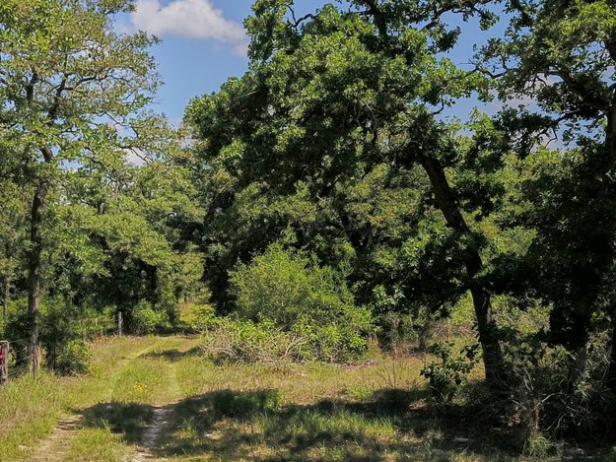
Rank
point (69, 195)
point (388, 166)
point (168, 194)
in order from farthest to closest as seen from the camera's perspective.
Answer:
point (168, 194)
point (69, 195)
point (388, 166)

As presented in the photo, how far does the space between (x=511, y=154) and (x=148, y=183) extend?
13.1 metres

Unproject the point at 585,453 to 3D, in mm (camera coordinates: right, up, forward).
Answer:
(4727, -3818, 11218)

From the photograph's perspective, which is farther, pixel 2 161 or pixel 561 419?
pixel 2 161

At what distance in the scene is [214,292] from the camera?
135 feet

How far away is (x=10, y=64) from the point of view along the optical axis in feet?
57.1

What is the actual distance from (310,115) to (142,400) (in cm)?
868

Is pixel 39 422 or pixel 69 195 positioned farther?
pixel 69 195

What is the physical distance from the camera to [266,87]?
13.5m

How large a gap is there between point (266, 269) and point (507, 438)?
43.2 ft

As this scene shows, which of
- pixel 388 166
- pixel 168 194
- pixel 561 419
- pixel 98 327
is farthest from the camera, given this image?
pixel 168 194

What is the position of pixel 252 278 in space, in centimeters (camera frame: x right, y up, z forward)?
(-208, -180, 2442)

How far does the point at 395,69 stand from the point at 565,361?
609 cm

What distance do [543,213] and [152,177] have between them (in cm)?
1232

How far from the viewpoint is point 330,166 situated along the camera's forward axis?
43.6ft

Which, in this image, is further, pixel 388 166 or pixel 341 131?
pixel 388 166

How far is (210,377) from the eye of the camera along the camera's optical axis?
18991mm

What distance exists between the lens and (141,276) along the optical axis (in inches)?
1557

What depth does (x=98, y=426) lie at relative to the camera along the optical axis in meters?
13.1

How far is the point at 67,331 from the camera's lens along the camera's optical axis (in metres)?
19.2

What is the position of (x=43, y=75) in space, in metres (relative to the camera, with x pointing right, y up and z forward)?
(-7.10, 4.13, 17.90)

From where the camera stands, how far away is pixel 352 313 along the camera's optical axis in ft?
75.2

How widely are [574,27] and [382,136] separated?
154 inches
